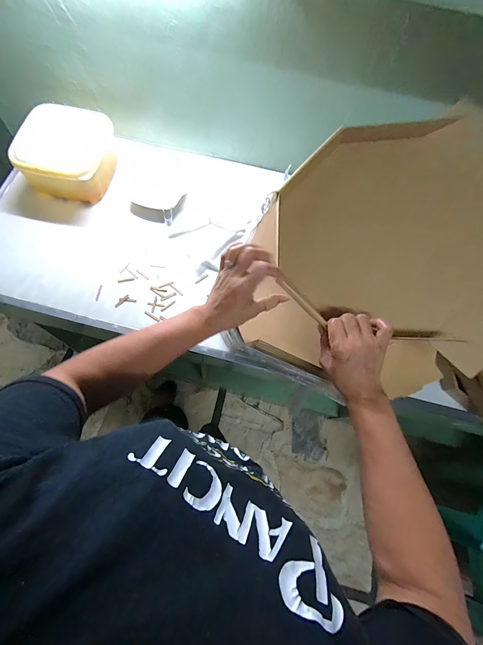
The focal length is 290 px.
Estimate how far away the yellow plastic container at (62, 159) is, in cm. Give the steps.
Opposite edges: (7, 155), (116, 155)
Actual size ≈ 28.1 cm
Size in the image = 116 − 7 = 109 px
Distance from the camera = focal length × actual size ÷ size in the image = 290 × 28.1 ÷ 109 = 74.8 cm
